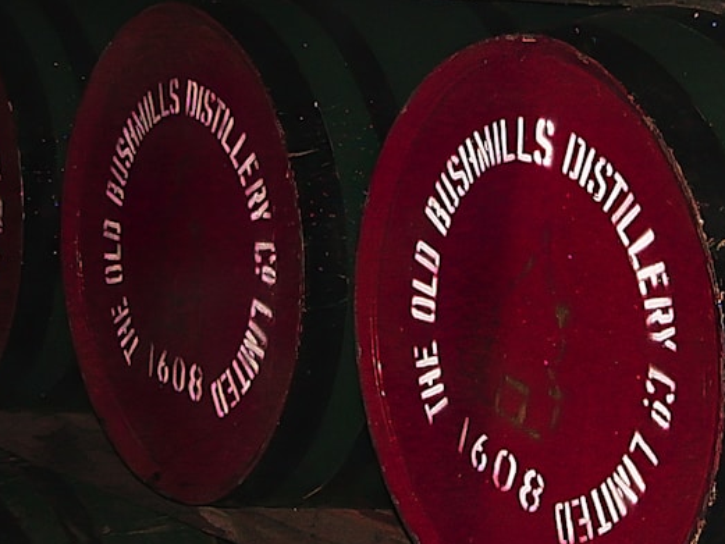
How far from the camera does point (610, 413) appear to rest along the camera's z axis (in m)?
1.98

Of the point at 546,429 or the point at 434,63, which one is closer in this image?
the point at 546,429

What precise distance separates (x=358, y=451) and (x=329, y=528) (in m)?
0.17

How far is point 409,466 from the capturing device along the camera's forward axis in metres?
2.29

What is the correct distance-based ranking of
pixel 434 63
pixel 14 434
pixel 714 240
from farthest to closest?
pixel 14 434 → pixel 434 63 → pixel 714 240

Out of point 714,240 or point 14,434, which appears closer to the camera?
point 714,240

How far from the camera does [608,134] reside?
6.36 feet

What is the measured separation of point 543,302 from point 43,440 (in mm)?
1696

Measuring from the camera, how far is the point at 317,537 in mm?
2839

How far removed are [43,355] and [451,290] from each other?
1.38 m

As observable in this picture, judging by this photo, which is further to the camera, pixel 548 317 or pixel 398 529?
pixel 398 529

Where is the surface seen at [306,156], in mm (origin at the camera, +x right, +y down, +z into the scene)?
(-75, -156, 2545)

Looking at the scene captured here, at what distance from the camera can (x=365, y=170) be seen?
2556 millimetres

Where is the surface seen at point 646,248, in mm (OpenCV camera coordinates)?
(290, -24, 1910)

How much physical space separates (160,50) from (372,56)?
0.38 metres

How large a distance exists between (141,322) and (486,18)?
0.73m

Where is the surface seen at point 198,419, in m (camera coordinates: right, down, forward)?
(-0.24, 0.22, 2.81)

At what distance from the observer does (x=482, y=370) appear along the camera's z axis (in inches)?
85.7

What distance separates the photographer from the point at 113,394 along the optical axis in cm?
300

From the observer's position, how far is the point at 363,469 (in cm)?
275

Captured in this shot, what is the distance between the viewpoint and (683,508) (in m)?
1.88

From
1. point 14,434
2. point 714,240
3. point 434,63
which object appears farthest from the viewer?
point 14,434

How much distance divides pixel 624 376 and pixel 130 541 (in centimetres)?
181
